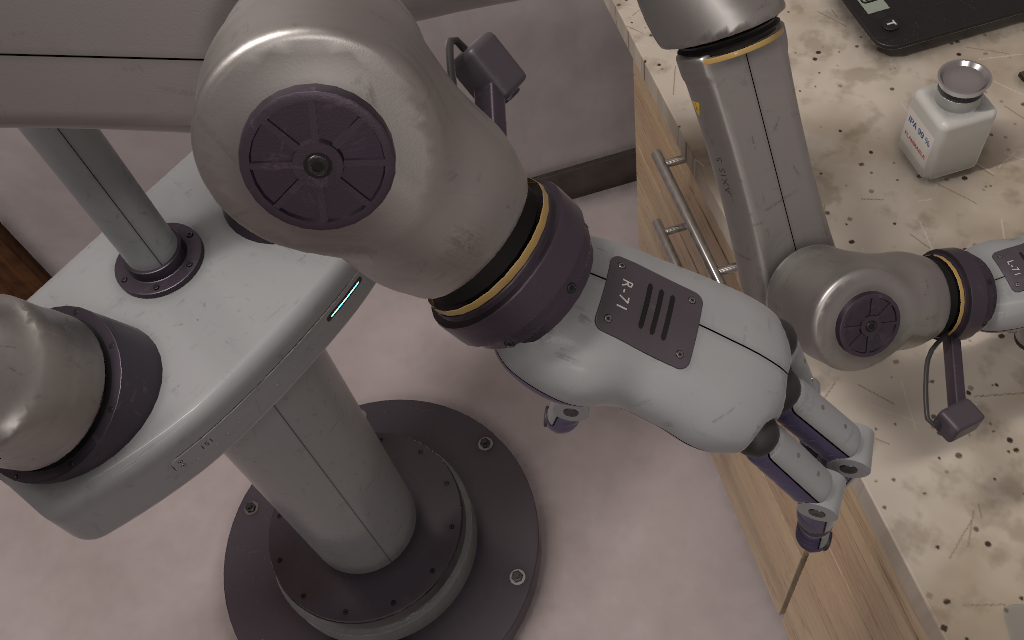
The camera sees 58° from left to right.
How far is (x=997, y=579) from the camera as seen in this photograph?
0.657 metres

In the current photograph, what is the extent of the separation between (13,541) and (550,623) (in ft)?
3.292

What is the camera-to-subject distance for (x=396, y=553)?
1408 mm

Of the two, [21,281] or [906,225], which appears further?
[21,281]

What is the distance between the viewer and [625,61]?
1690 mm

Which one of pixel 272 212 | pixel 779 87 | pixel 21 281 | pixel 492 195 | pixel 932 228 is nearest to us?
pixel 272 212

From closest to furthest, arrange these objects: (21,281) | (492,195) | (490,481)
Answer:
(492,195) < (490,481) < (21,281)

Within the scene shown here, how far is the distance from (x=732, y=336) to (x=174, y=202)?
2.488 feet

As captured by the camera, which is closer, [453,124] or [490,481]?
[453,124]

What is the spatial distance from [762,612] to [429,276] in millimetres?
1304

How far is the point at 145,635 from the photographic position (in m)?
1.550

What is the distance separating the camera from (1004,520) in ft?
2.226

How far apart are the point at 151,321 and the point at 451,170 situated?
2.225ft

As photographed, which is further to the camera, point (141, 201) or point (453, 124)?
point (141, 201)

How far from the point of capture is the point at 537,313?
0.310 meters

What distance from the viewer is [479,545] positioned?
1.509 metres

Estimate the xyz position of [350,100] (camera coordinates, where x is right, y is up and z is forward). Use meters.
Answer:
(-0.044, 0.060, 0.251)

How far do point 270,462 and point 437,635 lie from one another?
1.713 feet

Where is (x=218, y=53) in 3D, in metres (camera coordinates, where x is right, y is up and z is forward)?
(-0.083, 0.075, 0.258)

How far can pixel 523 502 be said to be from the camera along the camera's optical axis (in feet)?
5.052

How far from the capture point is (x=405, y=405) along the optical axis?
1.673 m

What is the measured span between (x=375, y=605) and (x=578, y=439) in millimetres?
469

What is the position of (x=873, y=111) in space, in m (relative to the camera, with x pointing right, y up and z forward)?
(0.361, 0.208, 0.913)
